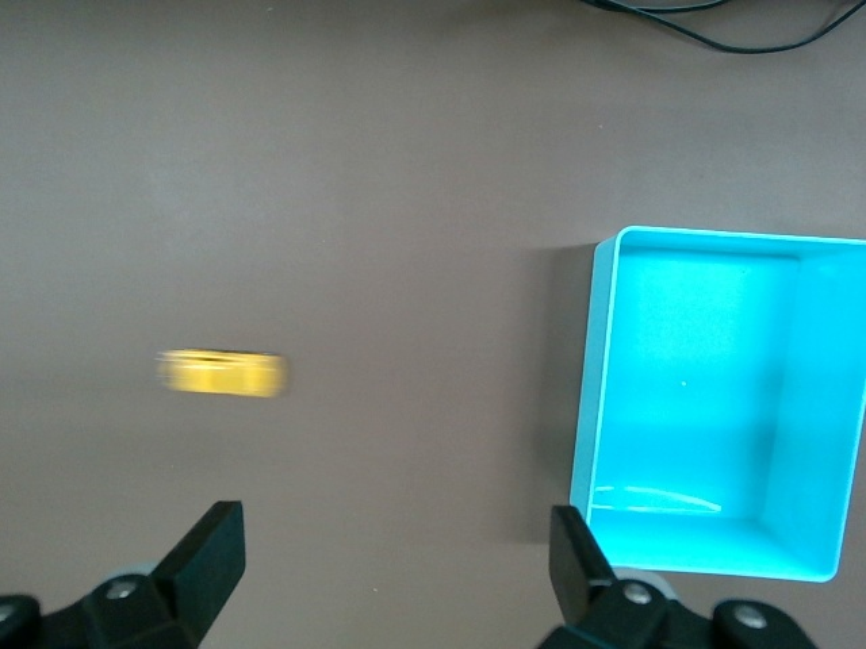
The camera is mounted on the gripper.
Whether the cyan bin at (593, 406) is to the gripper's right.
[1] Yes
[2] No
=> [1] Yes
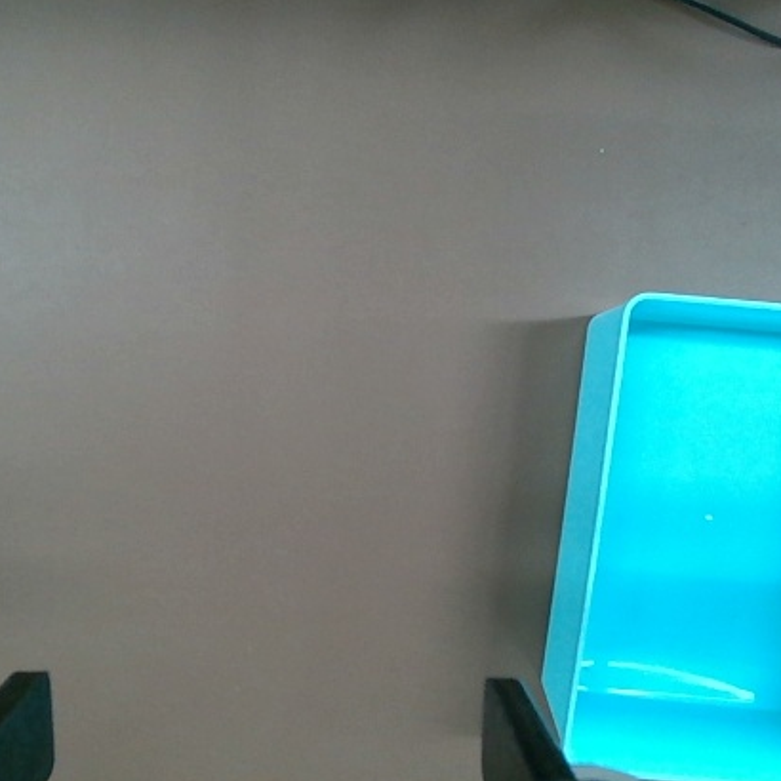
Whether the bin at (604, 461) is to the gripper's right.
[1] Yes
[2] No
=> [1] Yes
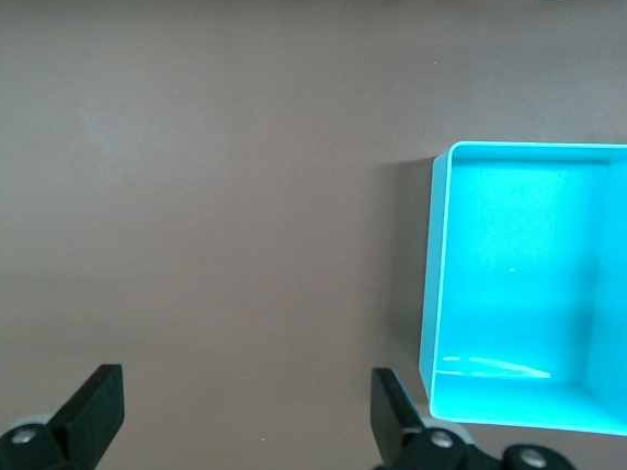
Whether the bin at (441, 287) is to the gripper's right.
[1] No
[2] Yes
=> [2] Yes
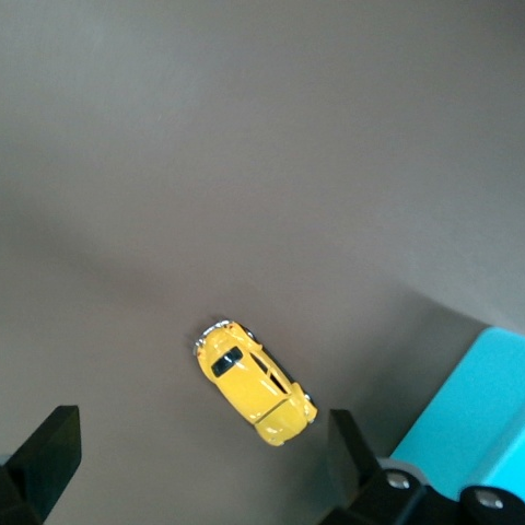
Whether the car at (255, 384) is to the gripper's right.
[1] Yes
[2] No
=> [1] Yes
